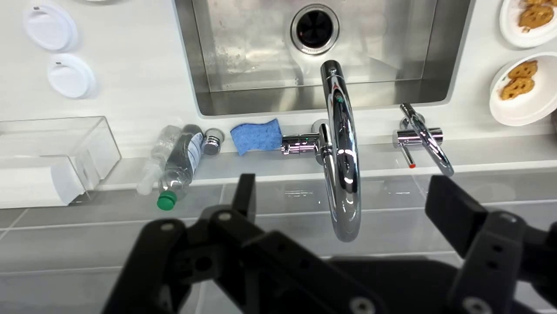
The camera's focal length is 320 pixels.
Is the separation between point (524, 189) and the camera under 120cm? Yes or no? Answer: Yes
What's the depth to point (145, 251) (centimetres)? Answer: The depth is 9.5cm.
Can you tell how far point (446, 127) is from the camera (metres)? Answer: About 0.732m from the camera.
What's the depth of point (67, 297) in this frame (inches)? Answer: About 19.5in from the camera.
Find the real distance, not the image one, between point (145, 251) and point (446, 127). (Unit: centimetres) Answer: Best guess: 76.9cm.
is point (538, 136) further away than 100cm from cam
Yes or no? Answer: No
